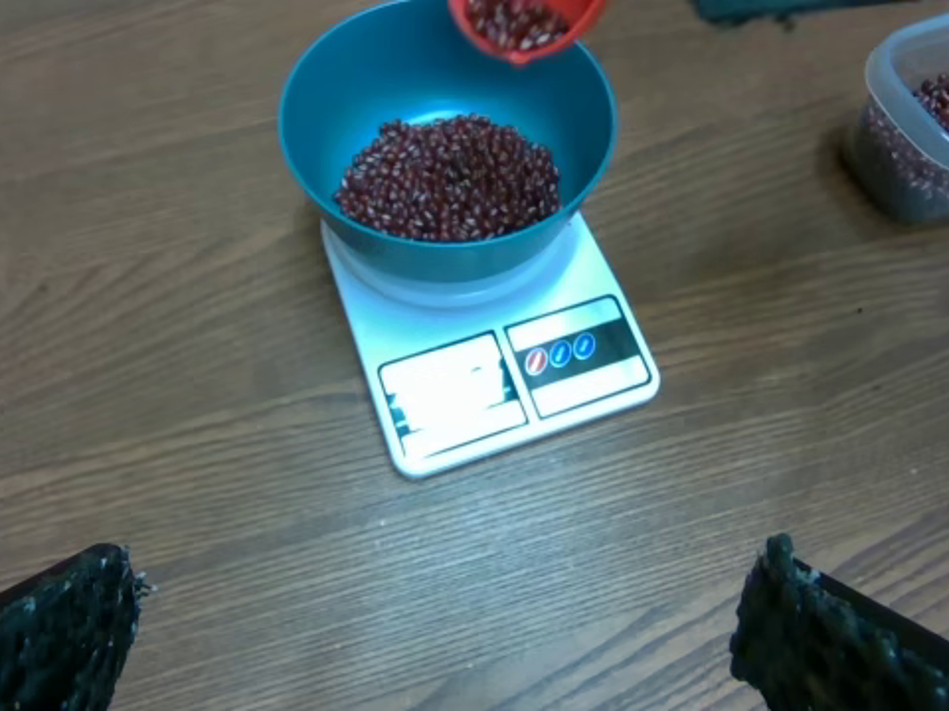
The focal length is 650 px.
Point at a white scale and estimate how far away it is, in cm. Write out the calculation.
Position in the image: (507, 356)
Edge pixels: (361, 355), (610, 272)
Size in pixels = sqrt((610 - 361)**2 + (355 - 272)**2) = 262 px
Physical size ~ 15.1 cm
Depth = focal length * physical size / size in pixels = 650 * 15.1 / 262 = 37.5 cm
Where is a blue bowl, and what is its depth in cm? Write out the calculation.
Position in the image: (392, 68)
Edge pixels: (283, 93), (587, 192)
Size in pixels = sqrt((587 - 283)**2 + (192 - 93)**2) = 320 px
Physical size ~ 16.7 cm
Depth = focal length * physical size / size in pixels = 650 * 16.7 / 320 = 33.9 cm
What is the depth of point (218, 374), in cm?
36.8
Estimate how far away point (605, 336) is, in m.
0.359
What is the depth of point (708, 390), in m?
0.366
